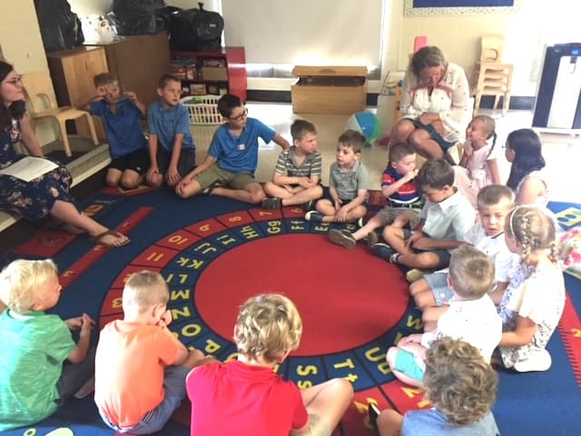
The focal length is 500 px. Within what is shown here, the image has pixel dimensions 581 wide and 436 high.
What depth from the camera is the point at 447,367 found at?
1213 mm

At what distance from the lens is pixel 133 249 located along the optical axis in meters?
2.81

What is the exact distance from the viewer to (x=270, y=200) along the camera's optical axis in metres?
3.24

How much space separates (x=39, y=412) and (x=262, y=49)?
186 inches

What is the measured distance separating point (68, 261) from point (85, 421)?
1188 millimetres

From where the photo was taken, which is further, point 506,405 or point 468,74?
point 468,74

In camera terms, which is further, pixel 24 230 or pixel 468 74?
pixel 468 74

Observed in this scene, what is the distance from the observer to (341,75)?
17.3 feet

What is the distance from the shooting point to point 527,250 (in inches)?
67.1

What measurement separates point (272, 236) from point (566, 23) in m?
3.83

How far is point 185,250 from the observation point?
2.77 metres

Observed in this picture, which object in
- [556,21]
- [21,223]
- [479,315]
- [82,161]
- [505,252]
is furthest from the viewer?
[556,21]

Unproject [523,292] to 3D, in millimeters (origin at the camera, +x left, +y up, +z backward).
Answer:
(-813, -258, -1729)

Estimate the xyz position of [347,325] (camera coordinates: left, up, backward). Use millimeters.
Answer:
(-250, -473, -2178)

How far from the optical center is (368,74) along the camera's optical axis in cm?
536

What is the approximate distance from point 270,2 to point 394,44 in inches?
55.8

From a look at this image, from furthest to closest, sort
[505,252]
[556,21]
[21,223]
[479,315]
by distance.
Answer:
[556,21], [21,223], [505,252], [479,315]

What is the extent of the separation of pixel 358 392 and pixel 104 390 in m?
0.89

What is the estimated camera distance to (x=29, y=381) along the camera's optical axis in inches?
63.8

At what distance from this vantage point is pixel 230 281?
8.19 ft

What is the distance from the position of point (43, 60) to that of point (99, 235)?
1.60 m

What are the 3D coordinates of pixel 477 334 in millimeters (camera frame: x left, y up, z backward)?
(-602, -376, -1598)

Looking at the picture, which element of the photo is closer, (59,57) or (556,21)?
(59,57)
